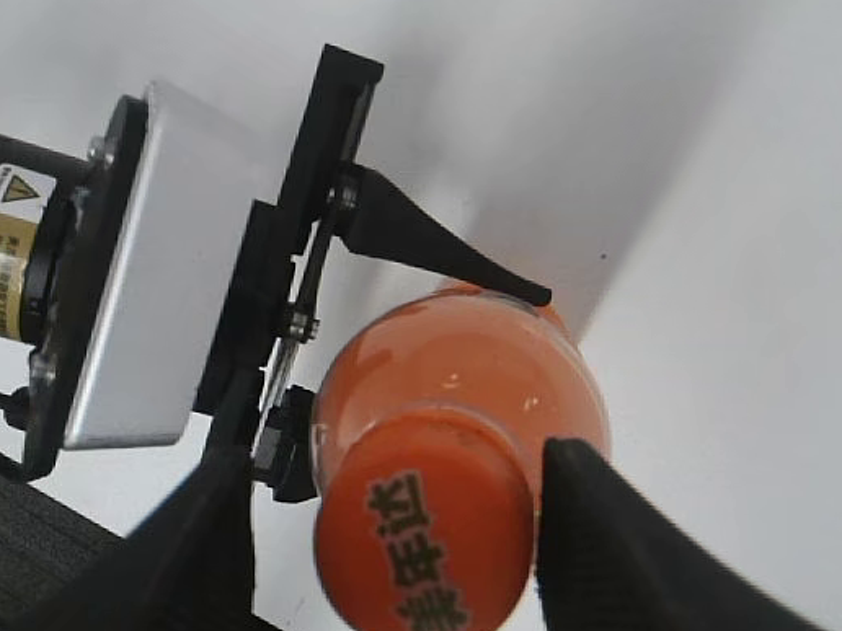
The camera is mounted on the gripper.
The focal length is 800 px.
The label seen at (15, 199) — how much sideways and how much up or down to line up? Answer: left by 10 cm, up by 2 cm
Tell me whether the jaws would still fall short of the label seen at (15, 199) once pushed 20 cm along their axis. Reply YES or NO. Answer: NO
Does the direction the gripper faces take it within 3 cm of the bottle? Reply YES or NO. Answer: YES
